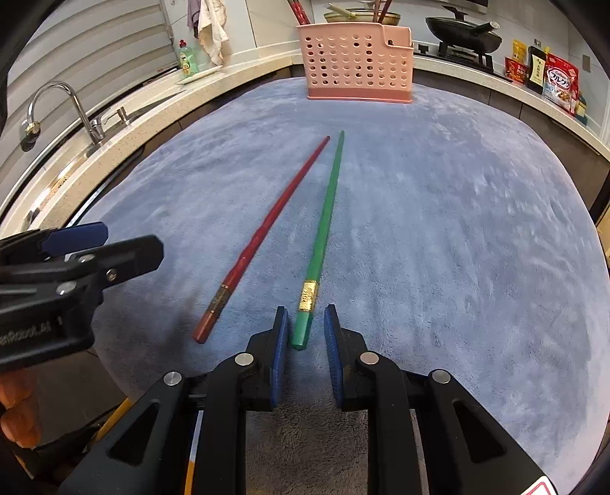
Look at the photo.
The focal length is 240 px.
Q1. how far the spot at <492, 184> from the spot at <360, 179>
A. 5.7 inches
B. 8.3 inches
C. 3.9 inches
D. 2.7 inches
A1. A

Q2. the spot at <492, 184> further from lens than the spot at <239, 329>
A. No
B. Yes
A2. B

Q3. Give me the depth of the spot at <357, 198>.
A. 3.3 inches
B. 7.2 inches
C. 33.7 inches
D. 15.6 inches
A3. B

Q4. Where along the depth axis is the spot at <368, 214>, counting from the camera?
A. 6.7 inches
B. 19.2 inches
C. 11.4 inches
A4. A

Q5. How far off is the spot at <228, 327> from whoever took this picture?
A. 5.2 inches
B. 9.2 inches
A5. A

Q6. For the log: distance between the spot at <239, 329> and the spot at <368, 214>?
A. 9.4 inches
B. 4.7 inches
A6. B

